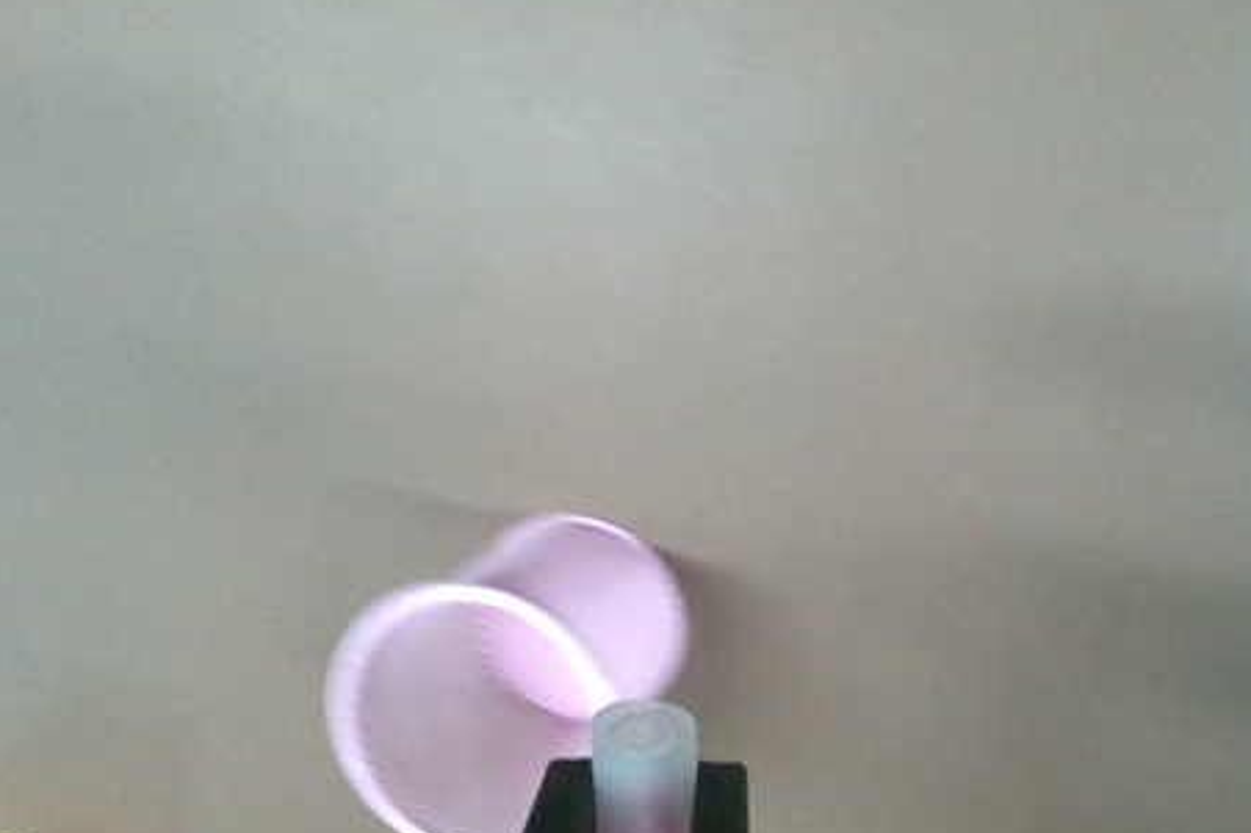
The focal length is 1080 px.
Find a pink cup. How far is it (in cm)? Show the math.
Pixel: (471, 679)
Endpoints: (368, 806), (625, 531)
Size in the image = √((625 − 368)² + (806 − 531)²) = 376 px
True size ≈ 12.8 cm
Distance from the camera = focal length × true size / size in the image = 1080 × 12.8 / 376 = 36.8 cm
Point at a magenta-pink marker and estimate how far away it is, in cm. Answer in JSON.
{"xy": [643, 740], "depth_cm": 15.3}
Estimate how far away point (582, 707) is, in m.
0.409
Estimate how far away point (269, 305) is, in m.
0.414
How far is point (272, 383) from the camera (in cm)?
42.0
